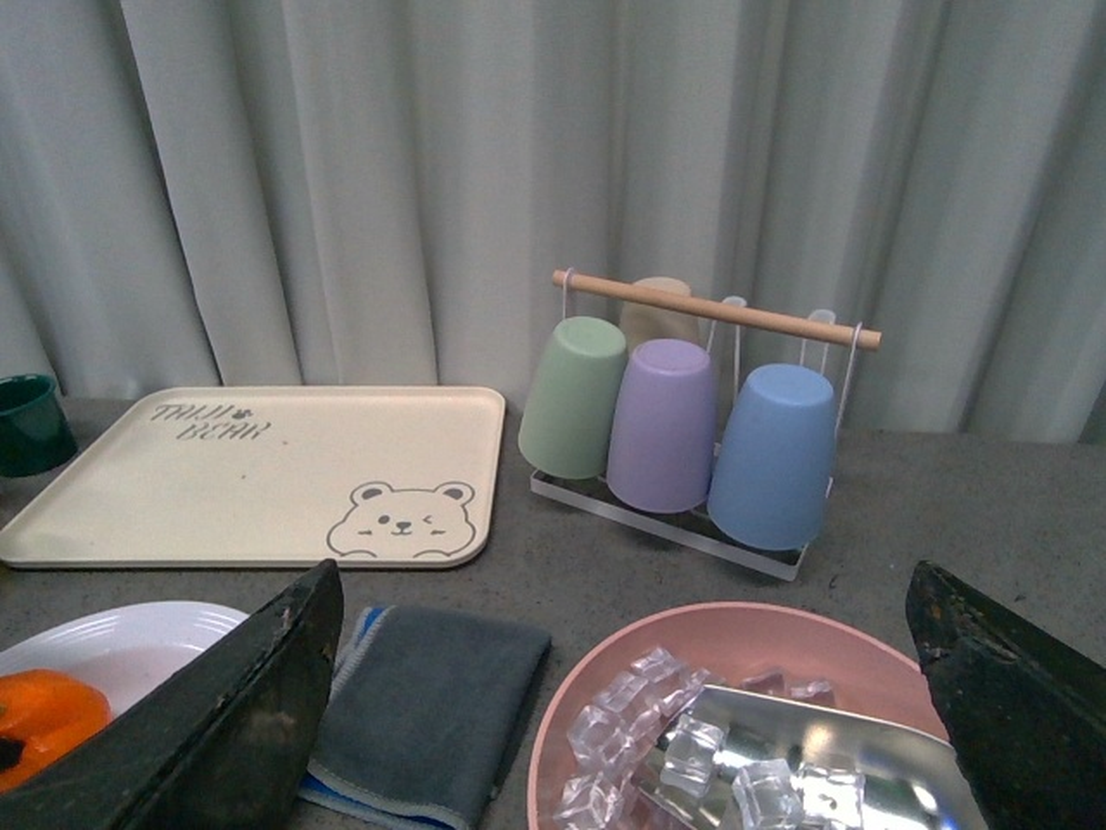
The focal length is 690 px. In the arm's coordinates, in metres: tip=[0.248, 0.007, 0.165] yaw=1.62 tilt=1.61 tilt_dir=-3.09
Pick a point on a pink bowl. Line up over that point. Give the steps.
Pink bowl: at (735, 640)
Going straight down, the gripper lands: below the image
Error right in the image ≈ 0.078 m
Error up in the image ≈ 0.179 m
Image right, in the arm's axes = (cos(yaw), sin(yaw)) = (cos(1.62), sin(1.62)) = (-0.049, 0.999)
Image up, in the arm's axes = (-sin(yaw), cos(yaw)) = (-0.999, -0.049)
Move = error right × image right + error up × image up = 0.078 × (-0.049, 0.999) + 0.179 × (-0.999, -0.049) = (-0.183, 0.069) m
New position = tip + move = (0.248, 0.007) + (-0.183, 0.069) = (0.065, 0.076) m
Distance to move = √((-0.183)² + 0.069²) = 0.196 m
Already lined up (within 0.02 m)? 0.196 ≥ 0.02, so no
